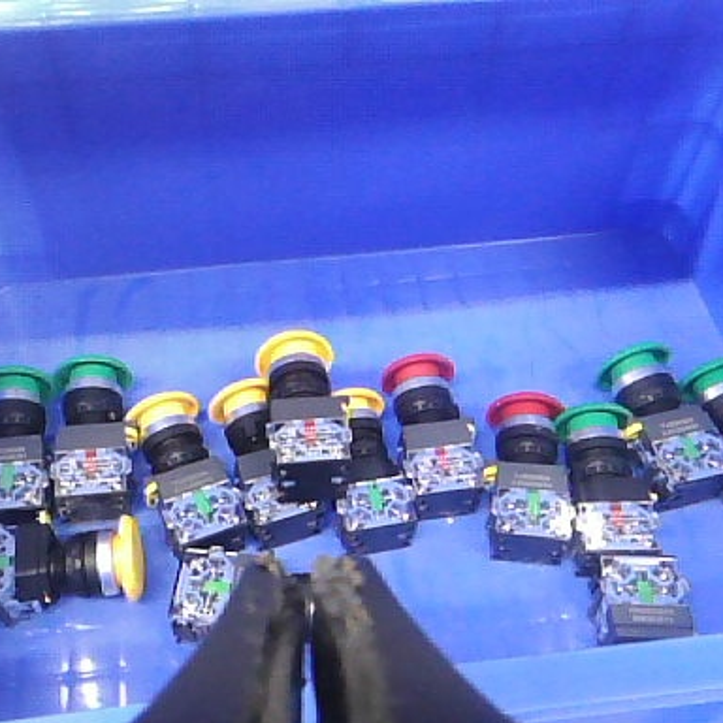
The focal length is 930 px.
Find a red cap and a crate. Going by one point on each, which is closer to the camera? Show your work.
Red cap: at (520, 403), depth ≈ 44.7 cm
Crate: at (520, 189), depth ≈ 51.2 cm
Compare the depths: 44.7 < 51.2
Answer: red cap
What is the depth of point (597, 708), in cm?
24.2
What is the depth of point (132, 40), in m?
0.408
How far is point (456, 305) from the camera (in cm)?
51.9
